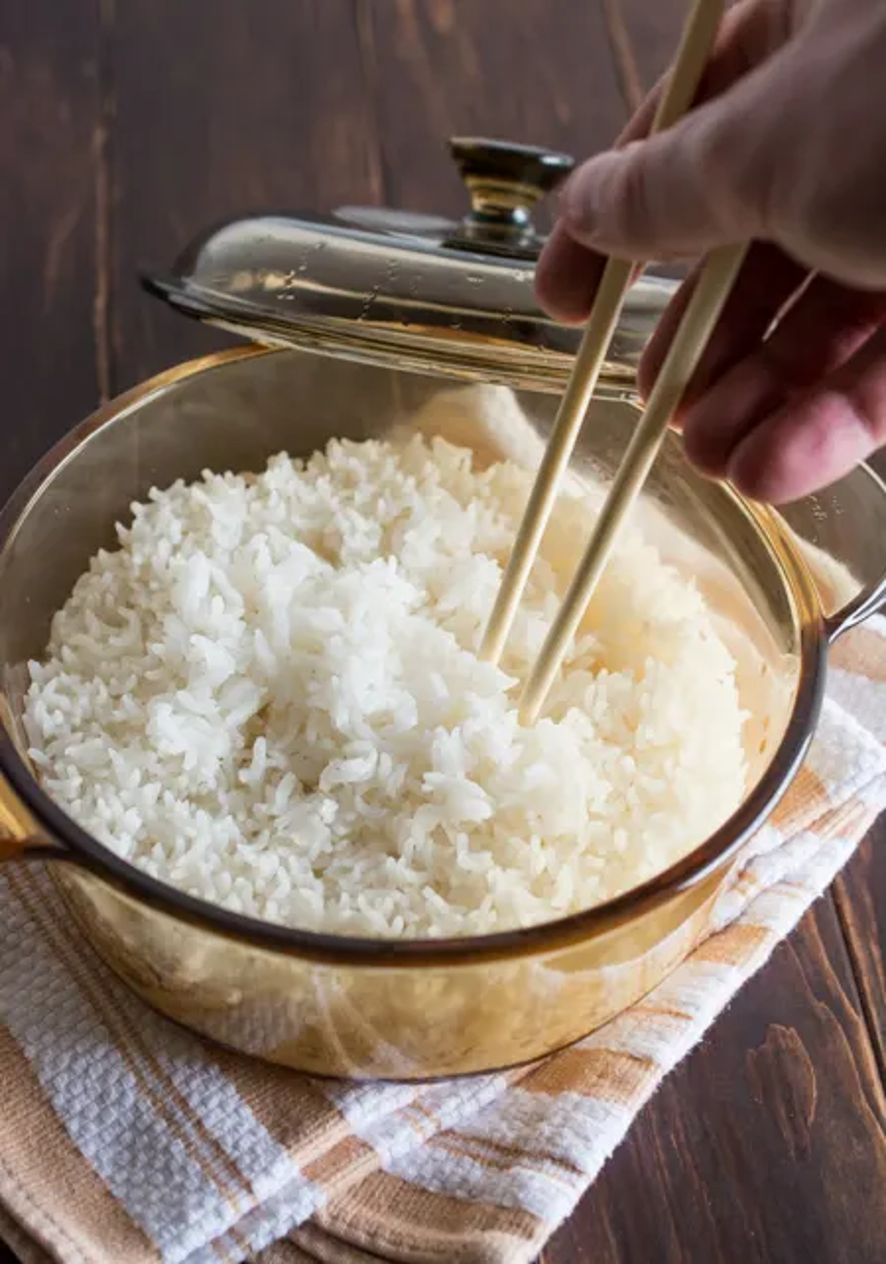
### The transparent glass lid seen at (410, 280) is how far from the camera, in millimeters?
609

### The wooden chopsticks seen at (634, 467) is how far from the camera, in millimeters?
536

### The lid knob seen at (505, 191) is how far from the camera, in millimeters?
644

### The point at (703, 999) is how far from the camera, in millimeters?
591

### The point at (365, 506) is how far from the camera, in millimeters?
678

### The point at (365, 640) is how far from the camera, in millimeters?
606

